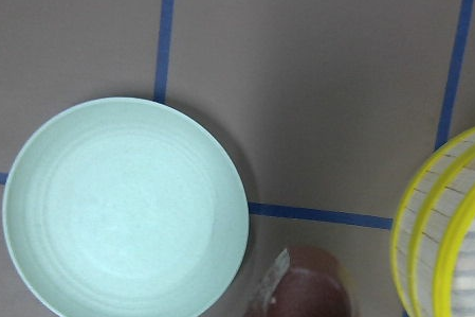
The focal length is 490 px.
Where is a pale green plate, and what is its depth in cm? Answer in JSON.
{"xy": [126, 217], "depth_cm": 42.5}
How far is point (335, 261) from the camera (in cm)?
17.6
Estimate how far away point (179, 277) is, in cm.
43.4
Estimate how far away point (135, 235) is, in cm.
42.8
